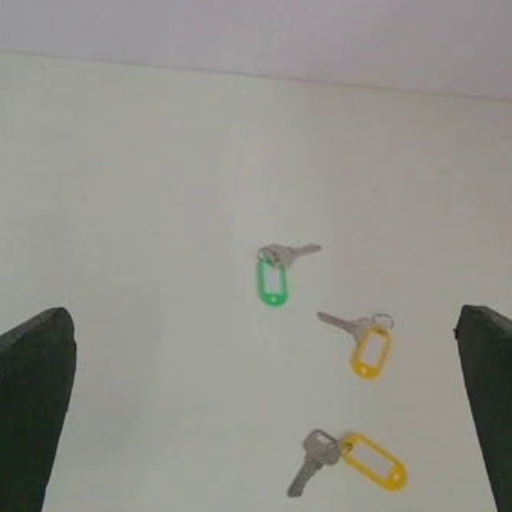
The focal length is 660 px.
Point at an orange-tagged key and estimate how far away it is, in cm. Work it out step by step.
Pixel: (366, 456)
Edges: (343, 440), (404, 483)
Size in pixels = sqrt((404 - 343)^2 + (483 - 440)^2) = 75 px
Physical size ≈ 4.9 cm
Depth = focal length * physical size / size in pixels = 660 * 4.9 / 75 = 43.1 cm
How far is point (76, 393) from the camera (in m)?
0.448
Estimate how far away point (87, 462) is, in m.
0.417
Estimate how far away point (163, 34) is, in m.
0.691
